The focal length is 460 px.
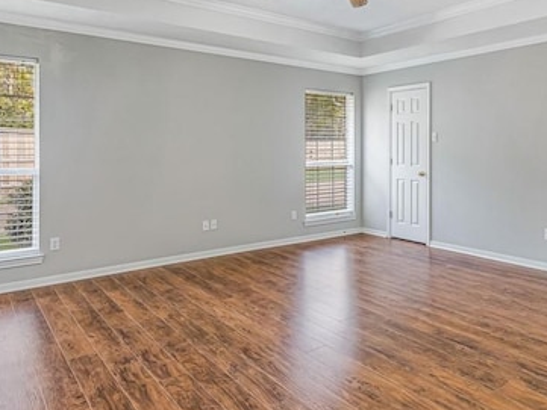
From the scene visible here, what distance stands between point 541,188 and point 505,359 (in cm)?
263

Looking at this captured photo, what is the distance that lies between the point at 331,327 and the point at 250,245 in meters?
2.72

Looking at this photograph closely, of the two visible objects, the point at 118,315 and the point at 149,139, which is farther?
the point at 149,139

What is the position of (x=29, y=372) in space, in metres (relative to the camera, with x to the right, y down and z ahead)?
(-1.39, 0.96, 3.00)

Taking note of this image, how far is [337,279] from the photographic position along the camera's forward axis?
4668 millimetres

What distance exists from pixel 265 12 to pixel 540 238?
3832 mm

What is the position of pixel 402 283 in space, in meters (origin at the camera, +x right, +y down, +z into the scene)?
(1.26, 0.76, 4.44)

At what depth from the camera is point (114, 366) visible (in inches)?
119

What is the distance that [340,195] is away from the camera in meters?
6.94

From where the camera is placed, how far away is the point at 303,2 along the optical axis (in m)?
4.45

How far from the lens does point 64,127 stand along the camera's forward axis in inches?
186

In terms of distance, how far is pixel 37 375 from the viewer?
2.96m

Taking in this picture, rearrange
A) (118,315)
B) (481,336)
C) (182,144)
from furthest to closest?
(182,144) → (118,315) → (481,336)

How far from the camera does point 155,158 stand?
17.3ft

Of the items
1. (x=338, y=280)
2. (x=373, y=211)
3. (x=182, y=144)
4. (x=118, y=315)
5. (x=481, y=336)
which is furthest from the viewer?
(x=373, y=211)

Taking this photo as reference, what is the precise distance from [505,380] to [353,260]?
2.86 metres

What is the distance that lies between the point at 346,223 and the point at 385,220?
23.9 inches

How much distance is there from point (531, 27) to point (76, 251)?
500 cm

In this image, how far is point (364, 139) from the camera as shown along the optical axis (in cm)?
688

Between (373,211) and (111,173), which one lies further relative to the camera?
(373,211)

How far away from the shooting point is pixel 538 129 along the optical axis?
15.2ft

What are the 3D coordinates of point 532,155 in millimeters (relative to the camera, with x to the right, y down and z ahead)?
(2845, -544, 4723)

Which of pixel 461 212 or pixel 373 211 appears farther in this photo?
pixel 373 211
